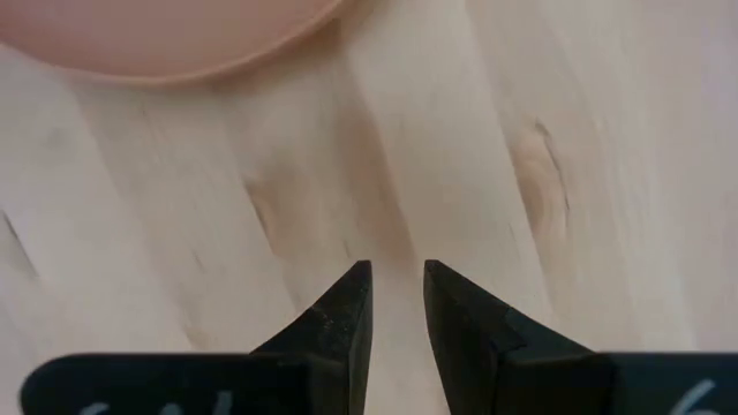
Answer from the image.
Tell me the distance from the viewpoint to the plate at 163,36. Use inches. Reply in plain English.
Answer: The z-distance from the camera to the plate at 163,36 is 4.7 inches.
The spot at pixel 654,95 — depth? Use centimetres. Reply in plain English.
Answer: The spot at pixel 654,95 appears at a camera distance of 11.9 centimetres.
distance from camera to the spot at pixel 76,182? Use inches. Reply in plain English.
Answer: The spot at pixel 76,182 has a depth from the camera of 5.1 inches.
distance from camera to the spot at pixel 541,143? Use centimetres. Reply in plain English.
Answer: The z-distance from the camera to the spot at pixel 541,143 is 12.1 centimetres.
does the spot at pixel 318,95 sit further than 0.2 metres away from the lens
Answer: No.
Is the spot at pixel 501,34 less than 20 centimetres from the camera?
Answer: Yes.
